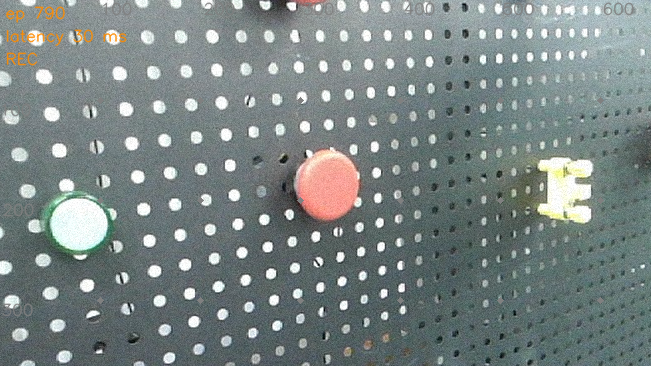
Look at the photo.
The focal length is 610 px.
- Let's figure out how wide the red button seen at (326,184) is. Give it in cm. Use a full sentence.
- Measured across, the red button seen at (326,184) comes to 3.8 centimetres.
